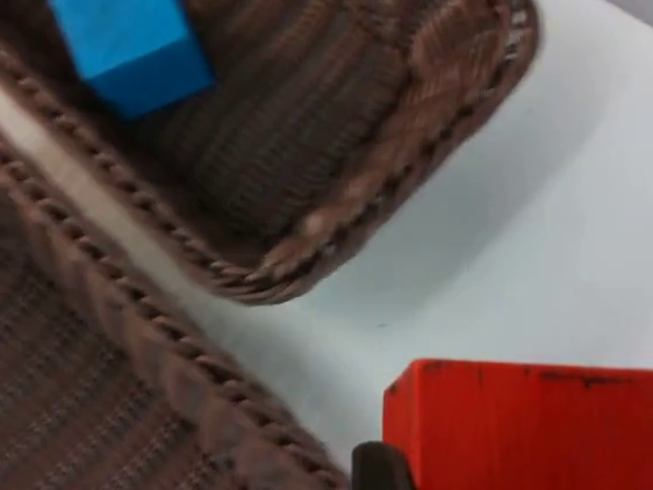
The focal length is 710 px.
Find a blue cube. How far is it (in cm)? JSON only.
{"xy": [135, 49], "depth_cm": 30.1}
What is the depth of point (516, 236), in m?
0.351
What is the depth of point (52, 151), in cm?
36.4
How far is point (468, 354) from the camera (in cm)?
33.8
